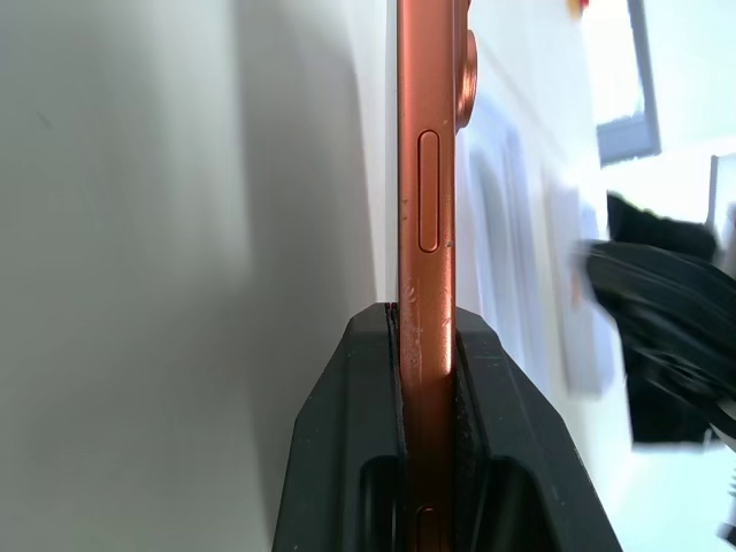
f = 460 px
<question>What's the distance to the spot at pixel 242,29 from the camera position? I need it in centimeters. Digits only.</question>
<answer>10.8</answer>
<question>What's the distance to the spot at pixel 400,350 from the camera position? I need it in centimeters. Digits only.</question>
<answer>7.0</answer>
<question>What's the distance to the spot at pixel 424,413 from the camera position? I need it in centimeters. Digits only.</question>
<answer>6.8</answer>
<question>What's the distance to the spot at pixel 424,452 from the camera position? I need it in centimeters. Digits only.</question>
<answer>6.8</answer>
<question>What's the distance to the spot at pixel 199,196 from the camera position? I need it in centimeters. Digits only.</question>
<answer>9.3</answer>
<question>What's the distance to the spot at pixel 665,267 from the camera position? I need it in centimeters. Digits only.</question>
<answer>14.0</answer>
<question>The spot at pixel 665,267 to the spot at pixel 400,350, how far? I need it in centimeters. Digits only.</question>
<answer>11.4</answer>
